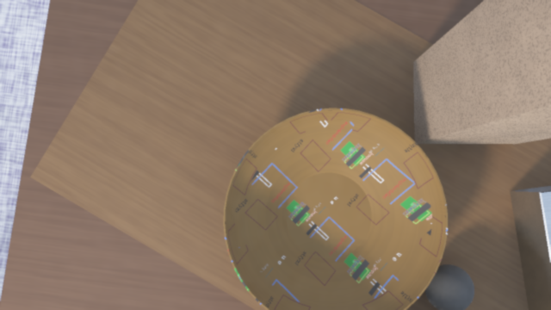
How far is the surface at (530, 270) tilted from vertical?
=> 0 degrees
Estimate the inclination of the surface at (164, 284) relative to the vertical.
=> 90 degrees
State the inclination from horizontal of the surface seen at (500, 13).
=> 90 degrees
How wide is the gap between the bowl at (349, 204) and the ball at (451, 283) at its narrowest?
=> 1.9 cm
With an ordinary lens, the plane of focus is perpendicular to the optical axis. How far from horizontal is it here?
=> 3 degrees
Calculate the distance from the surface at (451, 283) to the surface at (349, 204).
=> 10.5 cm
